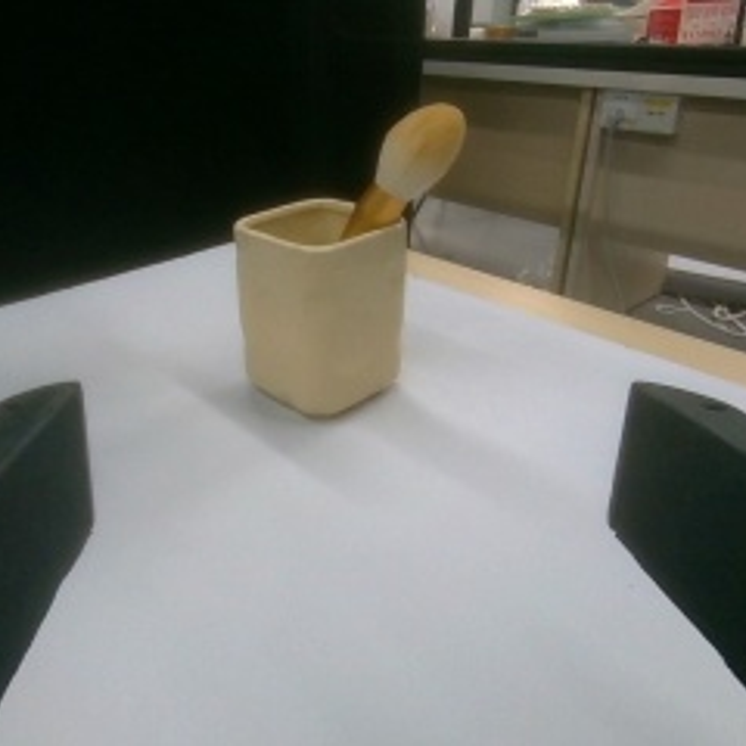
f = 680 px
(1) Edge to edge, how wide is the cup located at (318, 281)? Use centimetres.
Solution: 9.6 cm
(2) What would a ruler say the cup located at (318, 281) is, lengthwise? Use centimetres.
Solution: 14.0 cm
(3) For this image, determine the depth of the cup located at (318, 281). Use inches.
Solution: 14.2 in
